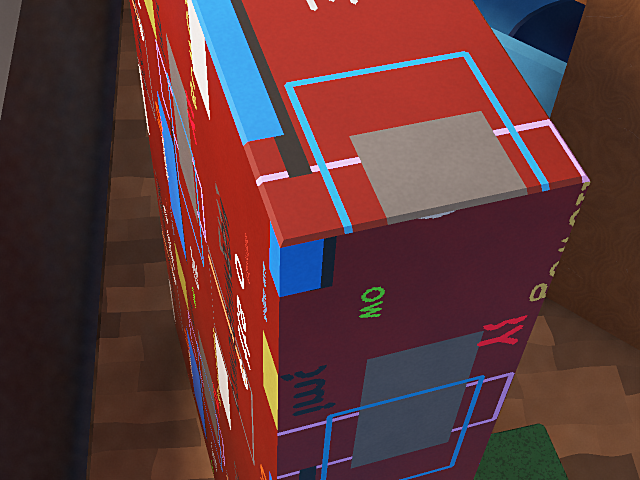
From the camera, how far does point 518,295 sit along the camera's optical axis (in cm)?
17.6

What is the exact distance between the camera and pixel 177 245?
348 millimetres

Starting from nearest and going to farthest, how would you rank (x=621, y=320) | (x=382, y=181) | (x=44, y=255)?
(x=382, y=181)
(x=44, y=255)
(x=621, y=320)

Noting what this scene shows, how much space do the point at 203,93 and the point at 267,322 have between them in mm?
50

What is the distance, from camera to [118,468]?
1.421 ft

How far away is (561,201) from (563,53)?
0.465m

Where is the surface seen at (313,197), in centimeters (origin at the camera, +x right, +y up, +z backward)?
(-0.1, 0.7, -14.8)

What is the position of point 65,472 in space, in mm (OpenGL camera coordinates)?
(-117, -107, -433)

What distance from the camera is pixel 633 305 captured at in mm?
465

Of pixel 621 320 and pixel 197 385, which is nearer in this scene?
pixel 197 385

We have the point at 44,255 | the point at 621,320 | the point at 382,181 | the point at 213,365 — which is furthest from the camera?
the point at 621,320

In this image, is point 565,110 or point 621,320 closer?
point 565,110

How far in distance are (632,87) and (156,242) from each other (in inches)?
10.34

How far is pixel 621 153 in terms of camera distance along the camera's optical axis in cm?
41.0

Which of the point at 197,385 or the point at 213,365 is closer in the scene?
the point at 213,365

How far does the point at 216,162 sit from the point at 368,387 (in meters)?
0.055

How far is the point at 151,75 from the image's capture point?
0.302 meters

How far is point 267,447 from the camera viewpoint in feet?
0.689

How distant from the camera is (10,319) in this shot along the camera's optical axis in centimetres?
34.1

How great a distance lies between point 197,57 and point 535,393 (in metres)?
0.329

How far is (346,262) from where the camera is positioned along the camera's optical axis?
15.0 centimetres

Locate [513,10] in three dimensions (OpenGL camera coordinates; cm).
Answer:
(13.1, 15.6, -63.8)

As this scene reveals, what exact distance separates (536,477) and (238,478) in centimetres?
16.2
